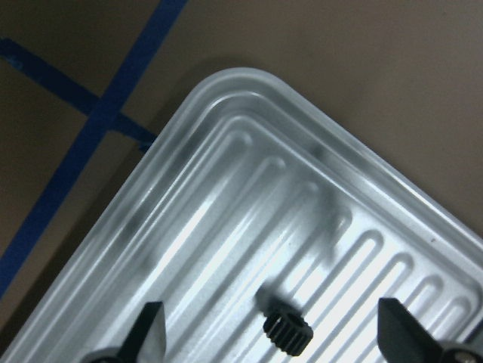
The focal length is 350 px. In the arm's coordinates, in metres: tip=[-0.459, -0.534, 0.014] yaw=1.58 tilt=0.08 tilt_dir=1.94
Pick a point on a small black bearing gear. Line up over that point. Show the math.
Small black bearing gear: pixel (287, 333)
Spot straight below the gripper: (264, 295)
Error right in the picture: about 0.007 m
Error up in the picture: about -0.011 m
Picture right, in the arm's axes = (cos(yaw), sin(yaw)) = (cos(1.58), sin(1.58)) = (-0.009, 1.000)
Picture up, in the arm's axes = (-sin(yaw), cos(yaw)) = (-1.000, -0.009)
Move = error right * picture right + error up * picture up = 0.007 * (-0.009, 1.000) + (-0.011) * (-1.000, -0.009) = (0.011, 0.007) m
Target = tip + move = (-0.459, -0.534) + (0.011, 0.007) = (-0.448, -0.527) m
Distance to move = sqrt(0.011^2 + 0.007^2) = 0.013 m
Lined up before the move (within 0.02 m)? 0.013 < 0.02, so yes
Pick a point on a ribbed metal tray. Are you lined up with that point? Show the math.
Ribbed metal tray: pixel (227, 189)
Spot straight below the gripper: (264, 295)
Error right in the picture: about -0.018 m
Error up in the picture: about 0.053 m
Picture right, in the arm's axes = (cos(yaw), sin(yaw)) = (cos(1.58), sin(1.58)) = (-0.009, 1.000)
Picture up, in the arm's axes = (-sin(yaw), cos(yaw)) = (-1.000, -0.009)
Move = error right * picture right + error up * picture up = -0.018 * (-0.009, 1.000) + 0.053 * (-1.000, -0.009) = (-0.053, -0.018) m
Target = tip + move = (-0.459, -0.534) + (-0.053, -0.018) = (-0.512, -0.552) m
Distance to move = sqrt((-0.053)^2 + (-0.018)^2) = 0.056 m
Lined up (within 0.02 m)? 0.056 >= 0.02, so no
